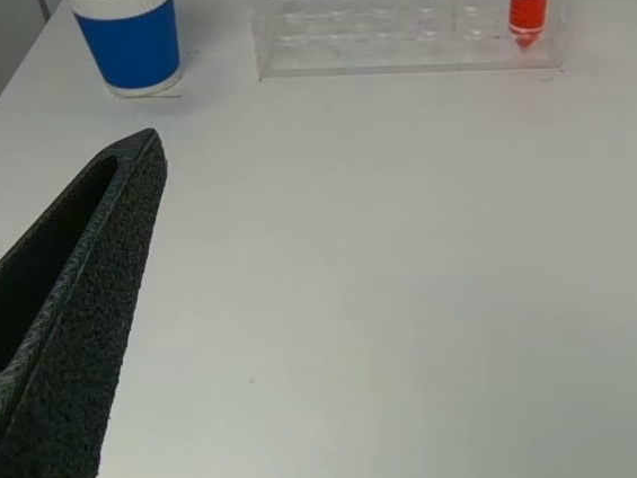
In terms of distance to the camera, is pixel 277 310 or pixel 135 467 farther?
pixel 277 310

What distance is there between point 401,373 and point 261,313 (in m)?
0.085

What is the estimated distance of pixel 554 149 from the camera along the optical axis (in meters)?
0.474

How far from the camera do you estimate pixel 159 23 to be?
517 mm

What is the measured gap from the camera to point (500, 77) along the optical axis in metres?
0.537

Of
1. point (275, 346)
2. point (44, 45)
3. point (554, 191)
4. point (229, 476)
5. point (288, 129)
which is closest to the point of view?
point (229, 476)

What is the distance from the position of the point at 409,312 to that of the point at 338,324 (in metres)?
0.038

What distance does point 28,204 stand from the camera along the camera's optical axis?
483 mm

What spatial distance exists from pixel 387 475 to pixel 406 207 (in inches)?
6.70

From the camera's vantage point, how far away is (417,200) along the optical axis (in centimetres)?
45.2

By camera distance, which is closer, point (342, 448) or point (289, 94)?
point (342, 448)

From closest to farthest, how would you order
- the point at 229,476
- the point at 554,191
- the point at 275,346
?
the point at 229,476 → the point at 275,346 → the point at 554,191

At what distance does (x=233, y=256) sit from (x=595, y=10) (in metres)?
0.392

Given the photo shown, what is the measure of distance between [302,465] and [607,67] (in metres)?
0.381

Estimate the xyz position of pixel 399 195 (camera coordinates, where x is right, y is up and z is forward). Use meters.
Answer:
(0.053, 0.028, 0.457)

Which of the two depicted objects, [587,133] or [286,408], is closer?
[286,408]

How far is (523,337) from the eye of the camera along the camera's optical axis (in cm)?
37.5

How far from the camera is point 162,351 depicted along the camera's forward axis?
394 millimetres

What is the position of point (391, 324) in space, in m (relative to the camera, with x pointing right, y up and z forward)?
(0.040, -0.044, 0.390)

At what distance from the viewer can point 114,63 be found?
53.6 centimetres

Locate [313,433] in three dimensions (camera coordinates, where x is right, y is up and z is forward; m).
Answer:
(0.000, -0.090, 0.352)

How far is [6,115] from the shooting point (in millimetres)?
555

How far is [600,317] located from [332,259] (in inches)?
5.98
